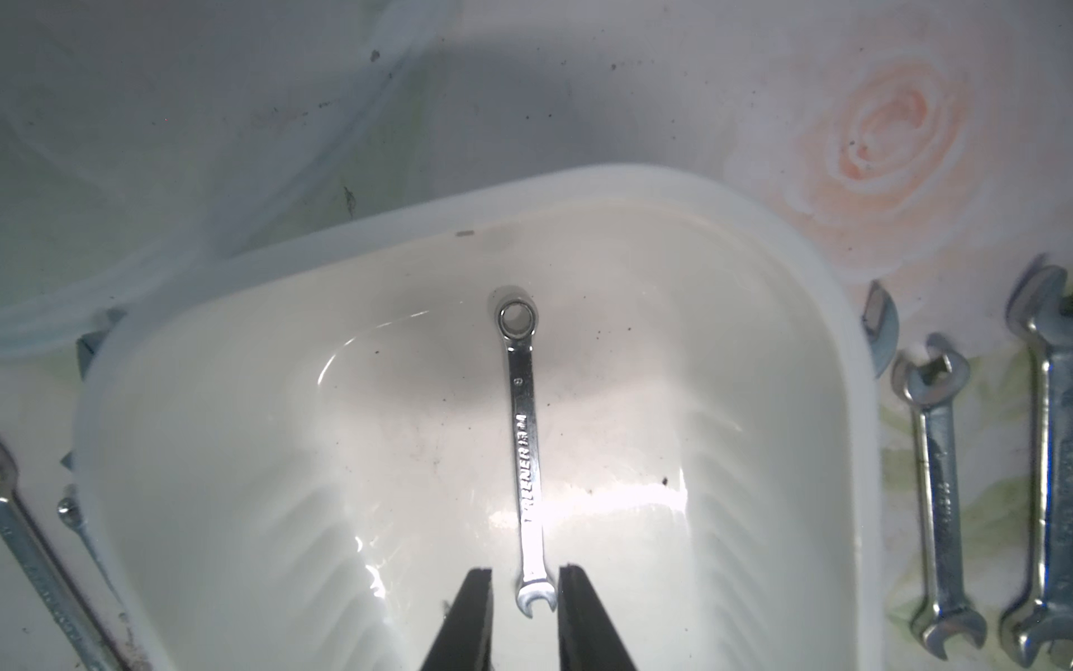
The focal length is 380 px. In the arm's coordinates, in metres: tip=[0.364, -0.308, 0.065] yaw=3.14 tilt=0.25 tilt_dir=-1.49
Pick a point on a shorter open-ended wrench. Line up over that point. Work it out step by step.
Shorter open-ended wrench: pixel (87, 641)
Going straight down, the gripper lands at: (530, 465)
Error right in the picture ~ -0.207 m
Error up in the picture ~ -0.088 m
Picture right, in the arm's axes = (cos(yaw), sin(yaw)) = (cos(3.14), sin(3.14)) = (-1.000, 0.002)
Picture up, in the arm's axes = (-sin(yaw), cos(yaw)) = (-0.002, -1.000)
Move = error right * picture right + error up * picture up = -0.207 * (-1.000, 0.002) + (-0.088) * (-0.002, -1.000) = (0.207, 0.088) m
Target = tip + move = (0.364, -0.308) + (0.207, 0.088) = (0.571, -0.220) m
Distance to move = sqrt(0.207**2 + 0.088**2) = 0.225 m
Lined up to begin with (within 0.02 m)? 0.225 >= 0.02, so no
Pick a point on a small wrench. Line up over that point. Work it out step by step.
Small wrench: pixel (948, 616)
Going straight down, the gripper lands at: (530, 465)
Error right in the picture ~ 0.168 m
Error up in the picture ~ -0.060 m
Picture right, in the arm's axes = (cos(yaw), sin(yaw)) = (cos(3.14), sin(3.14)) = (-1.000, 0.002)
Picture up, in the arm's axes = (-sin(yaw), cos(yaw)) = (-0.002, -1.000)
Move = error right * picture right + error up * picture up = 0.168 * (-1.000, 0.002) + (-0.060) * (-0.002, -1.000) = (-0.168, 0.060) m
Target = tip + move = (0.364, -0.308) + (-0.168, 0.060) = (0.196, -0.248) m
Distance to move = sqrt((-0.168)**2 + 0.060**2) = 0.178 m
Lined up to begin with (within 0.02 m)? 0.178 >= 0.02, so no
